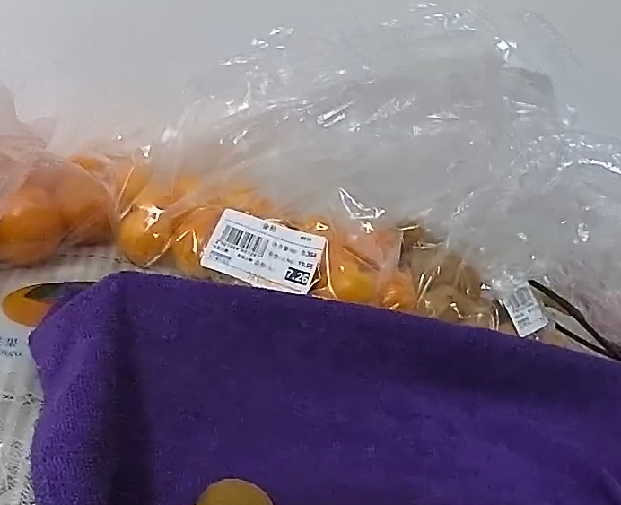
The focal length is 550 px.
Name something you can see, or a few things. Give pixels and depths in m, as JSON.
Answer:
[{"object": "purple towel", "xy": [369, 414], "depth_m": 0.221}]

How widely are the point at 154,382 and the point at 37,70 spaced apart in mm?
243

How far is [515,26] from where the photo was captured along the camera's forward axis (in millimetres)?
369

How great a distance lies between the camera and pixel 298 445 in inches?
7.58

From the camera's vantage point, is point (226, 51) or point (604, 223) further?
point (604, 223)

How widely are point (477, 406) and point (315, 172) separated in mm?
161

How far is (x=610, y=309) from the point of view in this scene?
360 millimetres

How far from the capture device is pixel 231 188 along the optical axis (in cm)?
30.4

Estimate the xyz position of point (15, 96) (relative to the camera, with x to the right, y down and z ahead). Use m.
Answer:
(-0.184, -0.114, 0.315)

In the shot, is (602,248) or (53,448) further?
(602,248)

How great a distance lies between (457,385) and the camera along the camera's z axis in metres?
0.247

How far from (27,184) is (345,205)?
173 mm

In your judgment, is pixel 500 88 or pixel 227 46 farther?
pixel 500 88

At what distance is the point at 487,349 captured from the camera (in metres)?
0.252

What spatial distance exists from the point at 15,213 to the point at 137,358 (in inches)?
4.73

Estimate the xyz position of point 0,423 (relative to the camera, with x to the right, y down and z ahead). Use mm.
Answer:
(-108, 54, 164)

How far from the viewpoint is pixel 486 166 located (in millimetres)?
366

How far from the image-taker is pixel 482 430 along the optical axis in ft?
0.774
